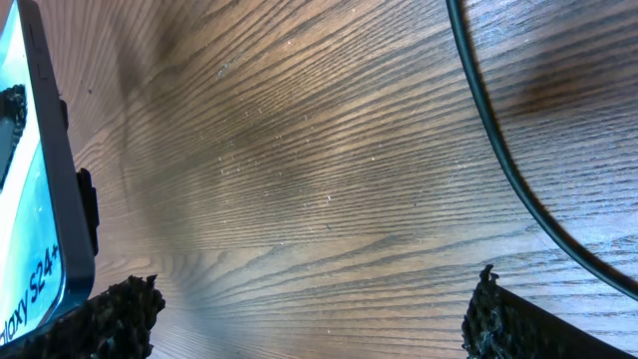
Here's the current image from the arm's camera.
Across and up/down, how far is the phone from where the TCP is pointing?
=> Roughly 7.9 cm to the left and 1.3 cm up.
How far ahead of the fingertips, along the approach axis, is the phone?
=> Around 0.5 cm to go.
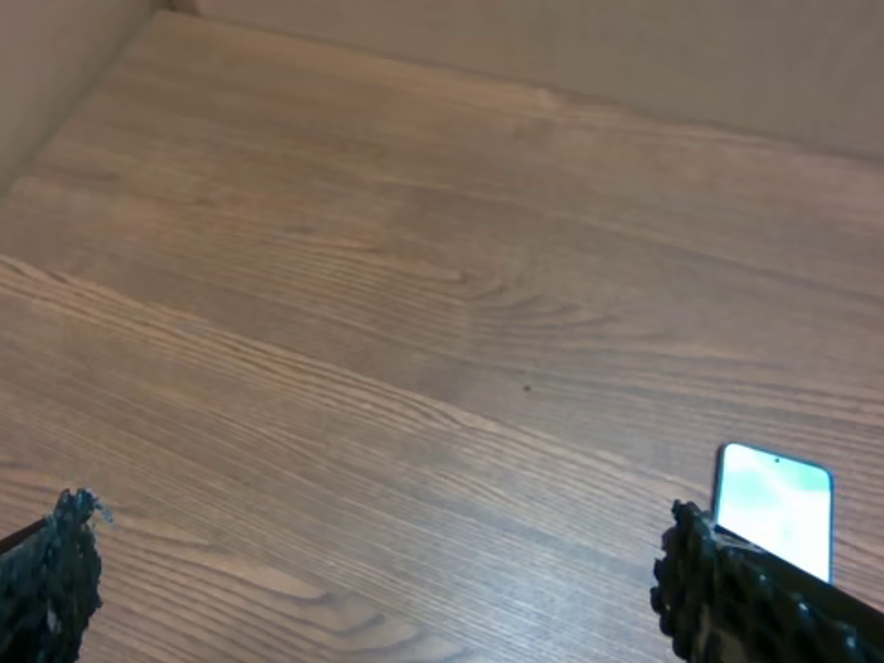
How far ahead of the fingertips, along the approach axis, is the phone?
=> Around 26.6 cm to go.
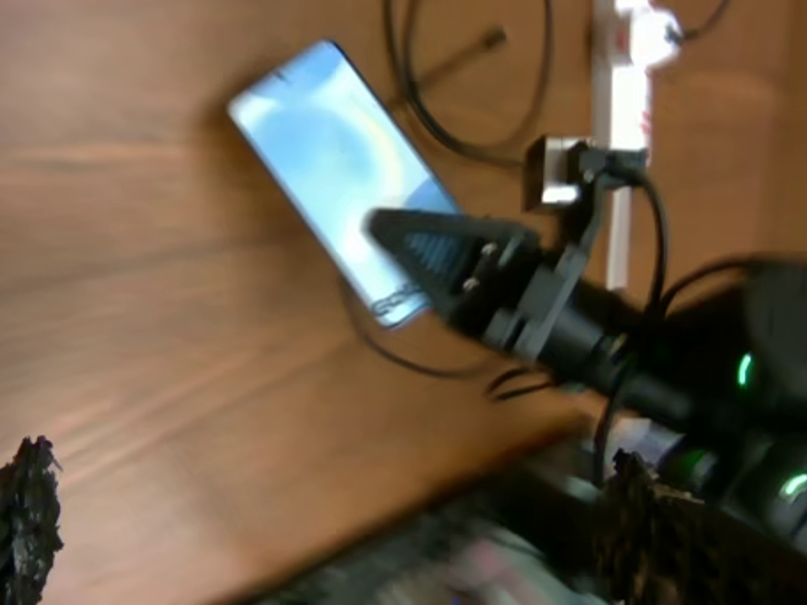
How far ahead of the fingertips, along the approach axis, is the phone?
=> Around 26.0 cm to go.
